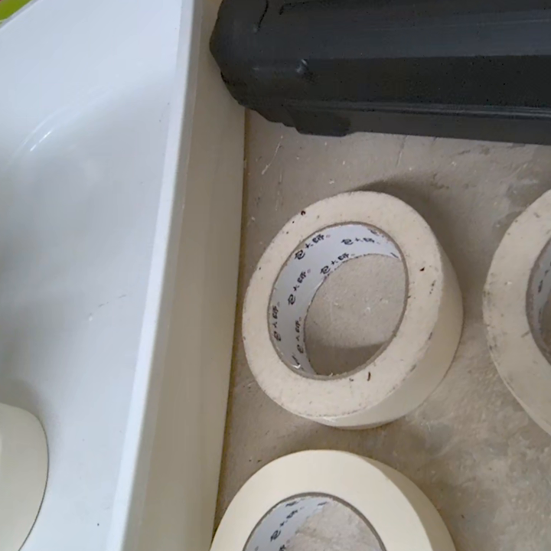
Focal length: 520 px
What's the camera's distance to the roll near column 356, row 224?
273mm
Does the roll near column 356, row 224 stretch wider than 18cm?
no
